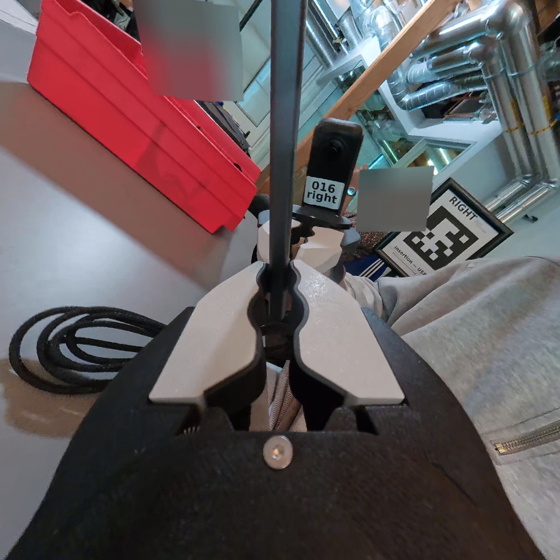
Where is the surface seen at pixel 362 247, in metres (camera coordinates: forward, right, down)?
(1.212, 0.400, -0.162)

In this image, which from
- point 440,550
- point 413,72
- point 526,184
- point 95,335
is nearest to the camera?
point 440,550

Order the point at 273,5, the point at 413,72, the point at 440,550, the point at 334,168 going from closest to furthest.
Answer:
the point at 440,550 → the point at 273,5 → the point at 334,168 → the point at 413,72

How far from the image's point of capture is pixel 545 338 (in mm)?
244

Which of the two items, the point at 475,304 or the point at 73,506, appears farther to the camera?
the point at 475,304

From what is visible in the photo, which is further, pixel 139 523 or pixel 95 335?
pixel 95 335

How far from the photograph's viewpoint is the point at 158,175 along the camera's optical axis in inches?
13.57

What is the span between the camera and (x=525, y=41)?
1709 mm

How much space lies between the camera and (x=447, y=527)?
40 millimetres

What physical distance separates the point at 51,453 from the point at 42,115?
0.340m

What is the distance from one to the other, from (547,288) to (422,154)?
4468 mm

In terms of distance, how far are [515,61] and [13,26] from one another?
2.804m

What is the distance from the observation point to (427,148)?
3.694 meters

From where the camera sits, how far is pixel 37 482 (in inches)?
4.23

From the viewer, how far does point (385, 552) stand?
0.038 m

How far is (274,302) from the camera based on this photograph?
0.438ft

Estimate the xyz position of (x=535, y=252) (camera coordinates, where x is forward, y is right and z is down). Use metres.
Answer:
(2.239, 2.295, -0.253)

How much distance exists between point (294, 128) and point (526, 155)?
3409 millimetres

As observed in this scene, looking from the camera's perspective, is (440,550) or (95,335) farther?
(95,335)

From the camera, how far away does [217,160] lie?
0.332 meters

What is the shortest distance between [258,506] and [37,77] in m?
0.455

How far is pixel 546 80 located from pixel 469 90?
872 millimetres

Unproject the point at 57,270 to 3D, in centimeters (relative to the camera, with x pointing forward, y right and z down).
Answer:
(17.5, -15.4, -0.7)
